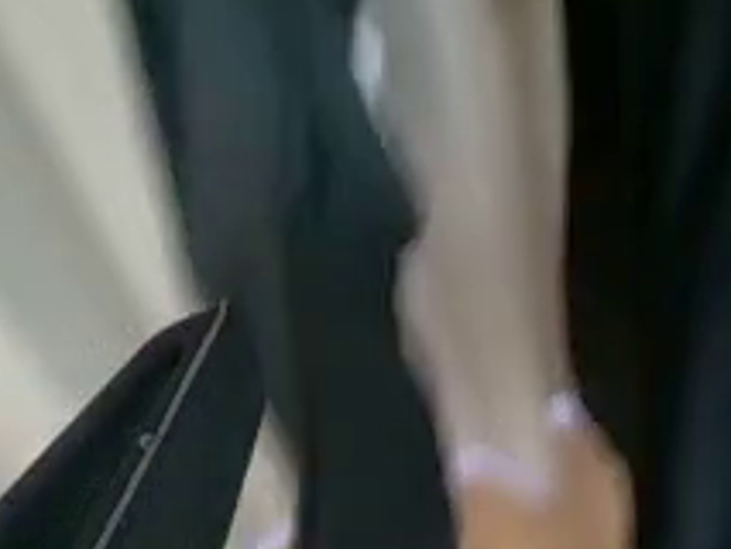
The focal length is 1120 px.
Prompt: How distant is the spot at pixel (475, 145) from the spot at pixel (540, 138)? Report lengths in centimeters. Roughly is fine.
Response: 6 cm

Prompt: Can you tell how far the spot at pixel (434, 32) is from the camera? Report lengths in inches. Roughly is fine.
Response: 34 in

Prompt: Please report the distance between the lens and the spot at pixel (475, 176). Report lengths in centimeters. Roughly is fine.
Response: 97 cm

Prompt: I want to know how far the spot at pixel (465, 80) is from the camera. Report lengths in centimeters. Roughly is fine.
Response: 90 cm

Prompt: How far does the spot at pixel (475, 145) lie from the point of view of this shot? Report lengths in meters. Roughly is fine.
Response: 0.95 m

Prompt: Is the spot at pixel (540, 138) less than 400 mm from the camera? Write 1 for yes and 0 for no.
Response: 0

